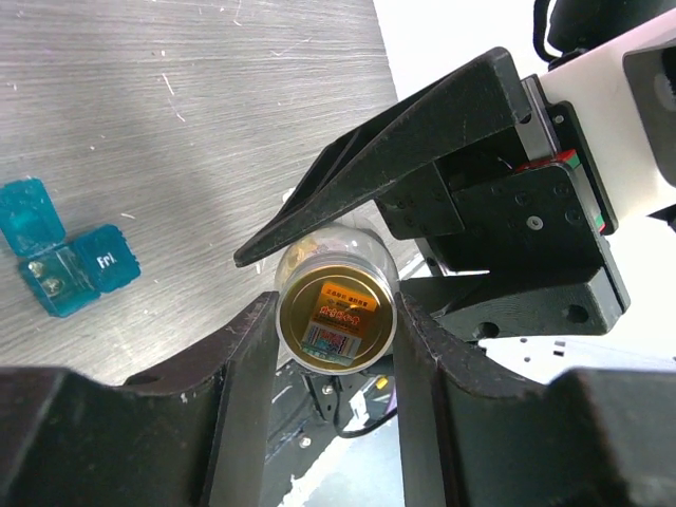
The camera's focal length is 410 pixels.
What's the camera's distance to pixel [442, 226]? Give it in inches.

7.3 inches

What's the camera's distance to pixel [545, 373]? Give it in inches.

13.8 inches

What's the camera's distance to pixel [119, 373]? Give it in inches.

11.1 inches

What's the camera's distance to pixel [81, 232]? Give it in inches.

10.7 inches

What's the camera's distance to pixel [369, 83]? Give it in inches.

22.0 inches

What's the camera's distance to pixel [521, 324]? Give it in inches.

6.1 inches

